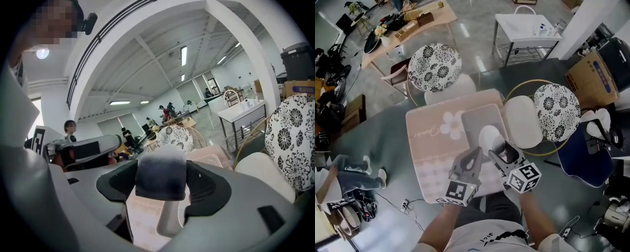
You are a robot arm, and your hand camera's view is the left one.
<question>I'd like to know which is nearer the camera: pixel (182, 76) or pixel (115, 83). Tell me briefly.</question>
<answer>Pixel (115, 83), I think.</answer>
<question>Tell me the distance between the camera and pixel (141, 93). Answer in a sentence.</question>
<answer>I'd say 4.01 m.</answer>
<question>Would you say pixel (220, 142) lies more than 3.6 m from where the camera is?</question>
<answer>Nope</answer>
<question>What distance is pixel (209, 134) from the camera at? Answer in a sentence.</question>
<answer>It's 1.99 m away.</answer>
<question>Range to pixel (105, 114)? Answer in a sentence.</question>
<answer>I'd estimate 3.64 m.</answer>
<question>Estimate the camera's range to pixel (151, 94). Tell me briefly.</question>
<answer>Estimated at 5.00 m.</answer>
